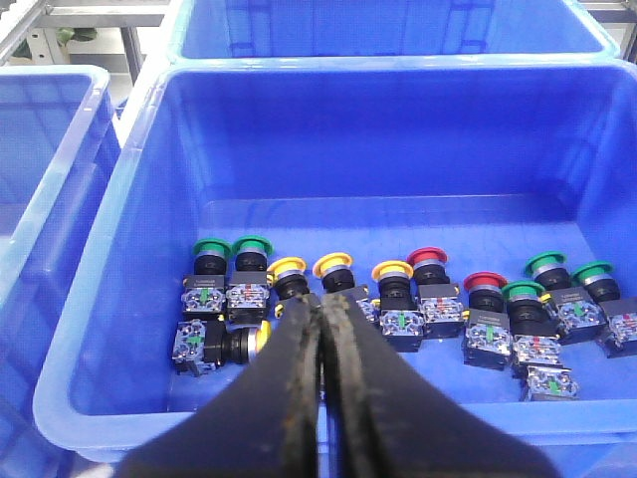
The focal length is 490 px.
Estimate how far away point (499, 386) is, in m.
0.397
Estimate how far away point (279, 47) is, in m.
0.742
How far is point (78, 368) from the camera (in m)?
0.243
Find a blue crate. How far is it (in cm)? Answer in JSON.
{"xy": [213, 29], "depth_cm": 62.0}
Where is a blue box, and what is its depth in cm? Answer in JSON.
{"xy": [494, 164], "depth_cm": 51.7}
